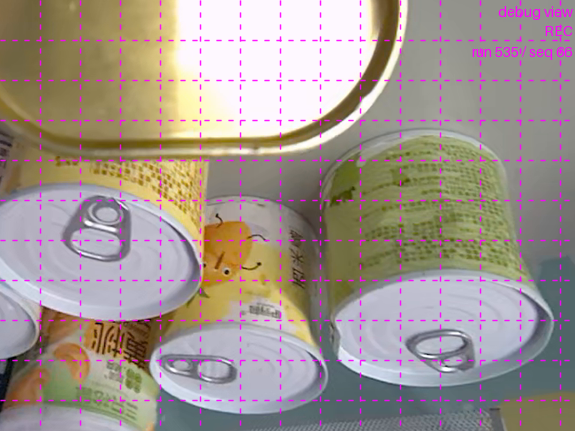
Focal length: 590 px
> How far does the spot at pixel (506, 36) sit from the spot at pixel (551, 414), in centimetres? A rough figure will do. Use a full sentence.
The Euclidean distance from the spot at pixel (551, 414) to the spot at pixel (506, 36) measures 52 centimetres.
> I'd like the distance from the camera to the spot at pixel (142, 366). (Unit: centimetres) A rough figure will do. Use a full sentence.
The estimated depth of the spot at pixel (142, 366) from the camera is 28 centimetres.
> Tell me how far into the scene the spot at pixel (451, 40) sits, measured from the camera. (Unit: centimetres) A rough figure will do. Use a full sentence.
The depth of the spot at pixel (451, 40) is 21 centimetres.
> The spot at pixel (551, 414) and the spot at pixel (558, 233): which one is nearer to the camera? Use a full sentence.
Comparing the spot at pixel (551, 414) and the spot at pixel (558, 233), the smaller distance from the camera belongs to the spot at pixel (558, 233).
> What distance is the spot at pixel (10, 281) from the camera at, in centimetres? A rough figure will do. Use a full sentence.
In camera coordinates, the spot at pixel (10, 281) has a depth of 20 centimetres.
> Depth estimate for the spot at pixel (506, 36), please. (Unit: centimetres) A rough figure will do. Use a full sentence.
The z-distance from the camera to the spot at pixel (506, 36) is 21 centimetres.
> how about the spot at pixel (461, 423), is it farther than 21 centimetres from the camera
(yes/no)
Yes
